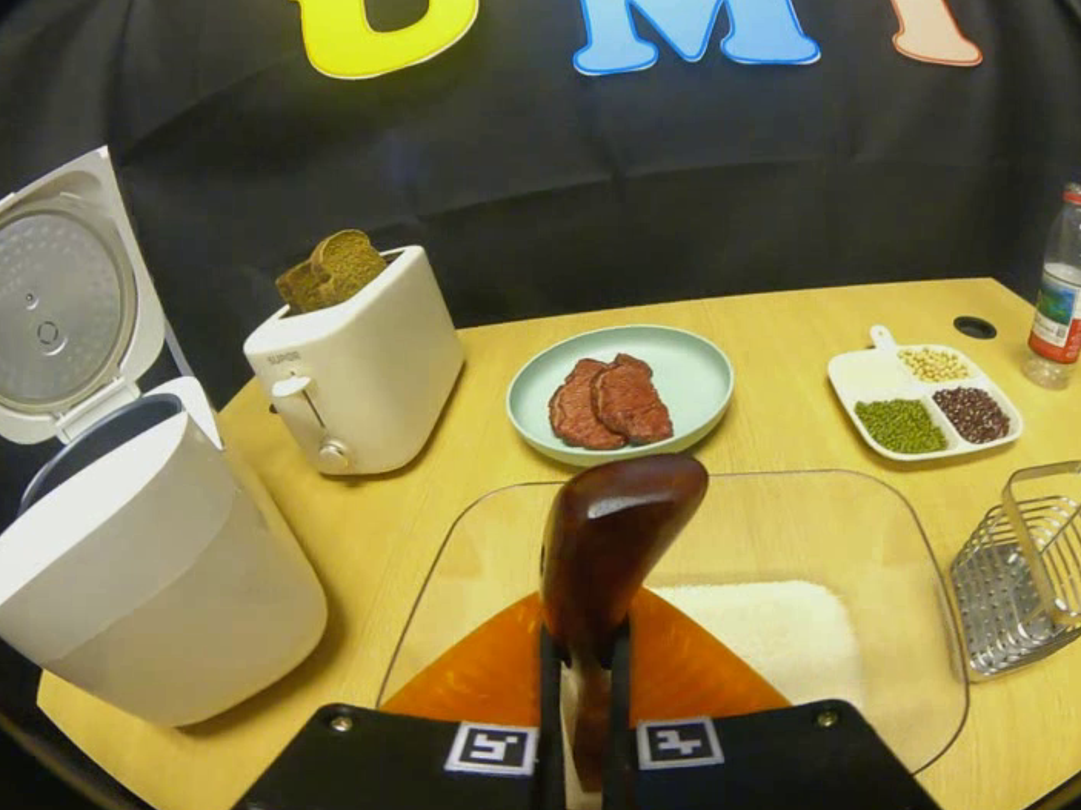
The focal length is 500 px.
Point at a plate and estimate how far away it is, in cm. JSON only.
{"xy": [689, 365], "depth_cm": 49.0}
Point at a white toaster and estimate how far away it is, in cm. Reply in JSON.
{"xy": [354, 361], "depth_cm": 36.5}
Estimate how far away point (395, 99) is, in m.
0.56
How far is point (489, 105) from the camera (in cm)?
57.3
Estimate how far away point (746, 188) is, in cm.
61.3
